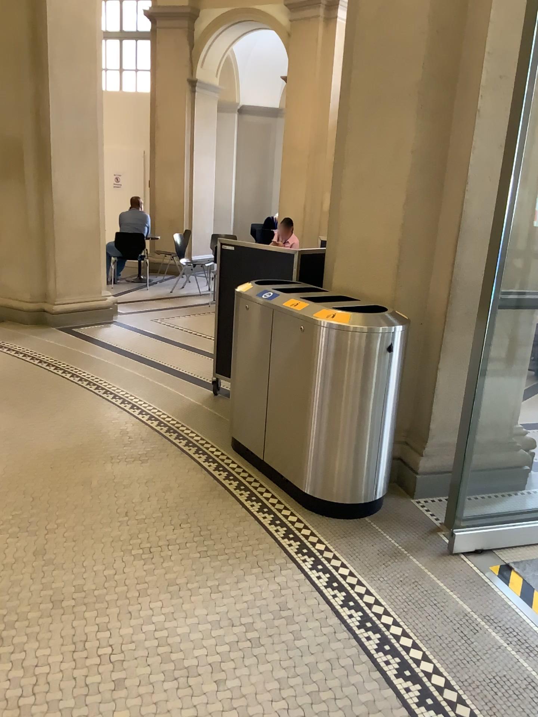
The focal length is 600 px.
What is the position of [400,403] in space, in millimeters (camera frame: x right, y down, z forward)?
(737, 265, 3369)

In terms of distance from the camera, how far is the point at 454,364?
121 inches

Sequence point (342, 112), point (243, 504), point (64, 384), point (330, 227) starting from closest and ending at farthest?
point (243, 504) < point (342, 112) < point (330, 227) < point (64, 384)

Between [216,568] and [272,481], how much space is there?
0.80m

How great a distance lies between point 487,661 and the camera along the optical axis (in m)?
2.09

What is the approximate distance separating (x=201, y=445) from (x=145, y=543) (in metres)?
1.06

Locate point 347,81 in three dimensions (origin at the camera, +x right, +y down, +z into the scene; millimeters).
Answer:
(424, -1511, 3275)

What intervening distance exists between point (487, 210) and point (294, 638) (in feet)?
6.18

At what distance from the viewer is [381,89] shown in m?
3.13

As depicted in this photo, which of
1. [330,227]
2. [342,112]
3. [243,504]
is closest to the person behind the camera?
[243,504]

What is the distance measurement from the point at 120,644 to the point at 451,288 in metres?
2.17

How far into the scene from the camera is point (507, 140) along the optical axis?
2439 millimetres

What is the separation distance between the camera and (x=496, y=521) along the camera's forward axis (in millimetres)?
2939

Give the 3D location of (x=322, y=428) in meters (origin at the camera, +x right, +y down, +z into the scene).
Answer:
(0.25, 0.34, 2.84)

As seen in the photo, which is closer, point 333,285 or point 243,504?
point 243,504

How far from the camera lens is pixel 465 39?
282cm

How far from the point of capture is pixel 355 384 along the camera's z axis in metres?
2.72

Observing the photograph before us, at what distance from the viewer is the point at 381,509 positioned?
303 centimetres

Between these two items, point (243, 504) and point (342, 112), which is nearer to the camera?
point (243, 504)

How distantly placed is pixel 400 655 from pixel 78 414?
270cm

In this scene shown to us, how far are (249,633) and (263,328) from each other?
1507 millimetres

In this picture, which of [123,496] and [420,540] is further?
[123,496]

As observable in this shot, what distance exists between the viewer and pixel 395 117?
10.0 ft
